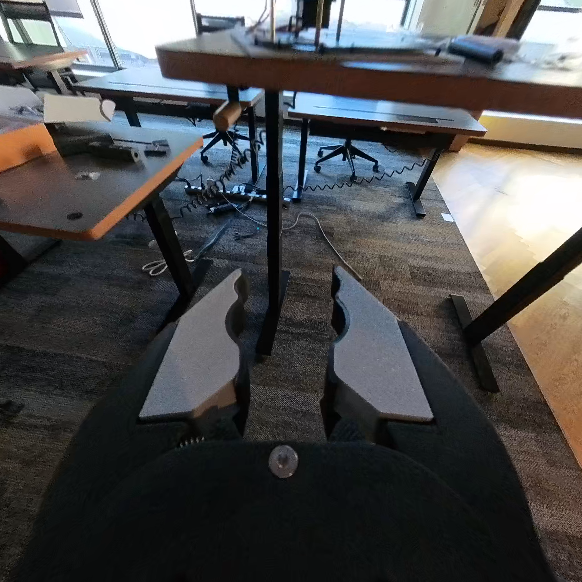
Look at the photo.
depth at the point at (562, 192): 2.42 m
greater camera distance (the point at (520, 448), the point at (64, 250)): The point at (64, 250)
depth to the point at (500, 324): 1.11 m
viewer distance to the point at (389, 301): 1.43 m
